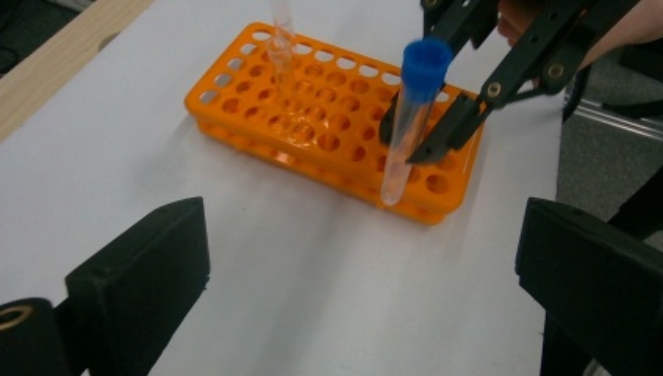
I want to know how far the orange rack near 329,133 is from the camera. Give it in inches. 10.9 in from the camera.
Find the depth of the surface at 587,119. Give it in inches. The surface at 587,119 sits about 47.8 in away.
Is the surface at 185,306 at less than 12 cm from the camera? yes
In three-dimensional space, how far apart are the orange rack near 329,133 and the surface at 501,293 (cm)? 18.7 cm or so.
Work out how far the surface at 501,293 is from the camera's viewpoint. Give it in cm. About 26.8 cm from the camera.
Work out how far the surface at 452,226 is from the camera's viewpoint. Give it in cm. Maybe 29.4 cm.
